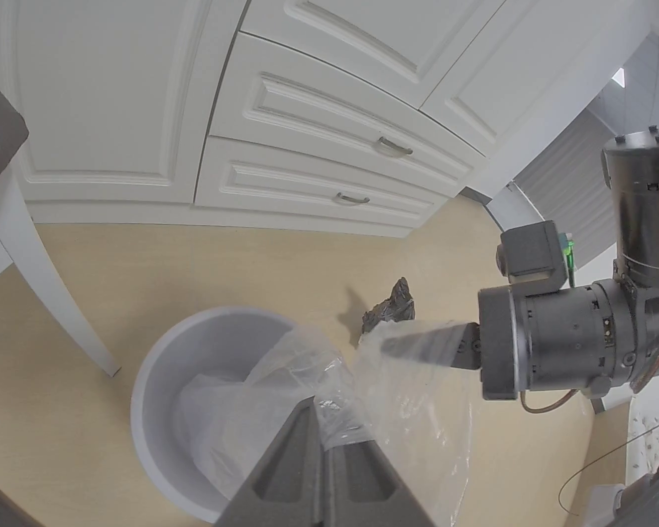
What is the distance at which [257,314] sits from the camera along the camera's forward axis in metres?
0.29

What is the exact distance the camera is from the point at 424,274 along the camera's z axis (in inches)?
38.35

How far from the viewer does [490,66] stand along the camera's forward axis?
0.44m

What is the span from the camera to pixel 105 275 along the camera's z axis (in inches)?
16.43

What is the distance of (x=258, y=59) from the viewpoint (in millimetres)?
324

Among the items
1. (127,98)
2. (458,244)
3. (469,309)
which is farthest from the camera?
(458,244)

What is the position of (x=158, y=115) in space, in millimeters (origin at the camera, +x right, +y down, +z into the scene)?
(-276, -244, 337)

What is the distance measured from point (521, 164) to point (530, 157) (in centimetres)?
10.4

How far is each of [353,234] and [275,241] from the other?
30.0 cm

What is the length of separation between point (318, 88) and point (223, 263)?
0.42 meters

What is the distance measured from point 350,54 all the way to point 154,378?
1.741ft

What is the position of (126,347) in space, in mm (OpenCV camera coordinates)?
(-364, 150, 373)

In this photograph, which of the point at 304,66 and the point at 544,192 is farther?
the point at 544,192

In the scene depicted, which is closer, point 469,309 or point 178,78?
point 178,78

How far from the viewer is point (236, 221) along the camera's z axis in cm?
63.4

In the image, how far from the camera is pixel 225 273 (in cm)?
56.5

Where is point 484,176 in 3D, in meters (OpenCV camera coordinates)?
(1.233, -0.700, 1.832)

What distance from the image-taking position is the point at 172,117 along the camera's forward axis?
1.156 feet

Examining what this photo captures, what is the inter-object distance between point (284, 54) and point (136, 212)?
44.4 centimetres

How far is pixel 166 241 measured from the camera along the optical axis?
53.1cm

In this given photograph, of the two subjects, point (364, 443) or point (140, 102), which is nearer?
point (364, 443)

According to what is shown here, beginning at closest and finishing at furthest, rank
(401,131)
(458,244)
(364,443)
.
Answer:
(364,443)
(401,131)
(458,244)

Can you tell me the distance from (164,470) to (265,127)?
51.1 centimetres
